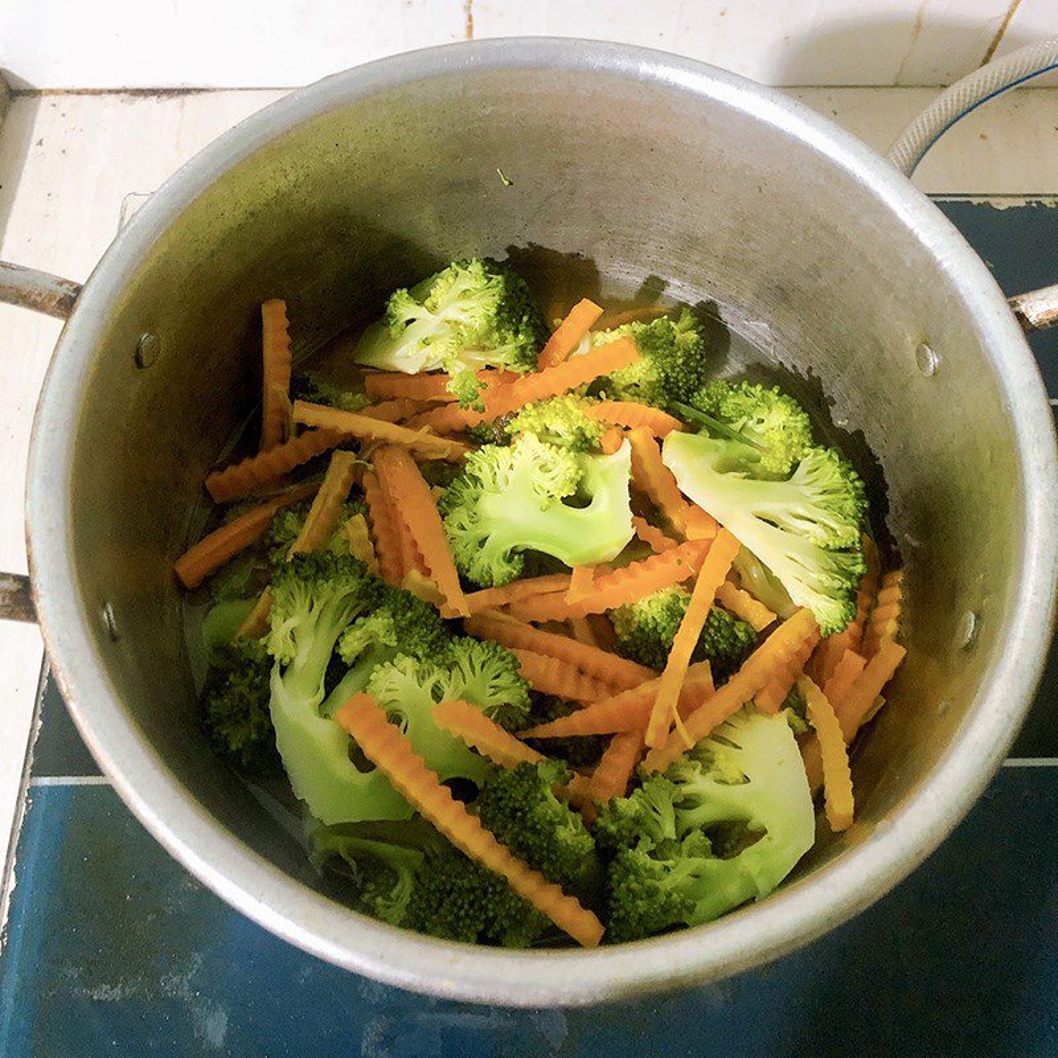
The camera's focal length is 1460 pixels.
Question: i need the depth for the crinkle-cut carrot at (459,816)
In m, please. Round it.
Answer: 0.33

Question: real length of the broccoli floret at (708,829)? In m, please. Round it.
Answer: 0.06

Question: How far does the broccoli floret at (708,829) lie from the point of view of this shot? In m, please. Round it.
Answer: 0.36

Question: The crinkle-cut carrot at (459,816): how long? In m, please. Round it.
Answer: 0.08

